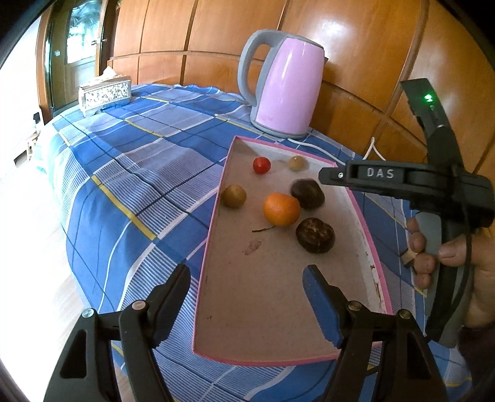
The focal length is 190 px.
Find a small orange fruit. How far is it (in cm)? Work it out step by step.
Location: (281, 208)
Opposite edges: (262, 205), (299, 214)
Apparent size = √((299 - 262)² + (214 - 205)²) = 38 px
Real size ≈ 4.1 cm
Depth = focal length · real size / apparent size = 190 · 4.1 / 38 = 20.5 cm
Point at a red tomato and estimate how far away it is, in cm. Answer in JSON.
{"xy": [262, 165], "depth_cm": 26.8}
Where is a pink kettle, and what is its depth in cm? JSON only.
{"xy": [289, 81], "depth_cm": 31.2}
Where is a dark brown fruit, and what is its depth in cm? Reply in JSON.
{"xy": [315, 235], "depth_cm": 19.1}
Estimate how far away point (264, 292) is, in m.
0.163
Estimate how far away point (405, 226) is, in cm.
31.5
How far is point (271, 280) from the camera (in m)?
0.172
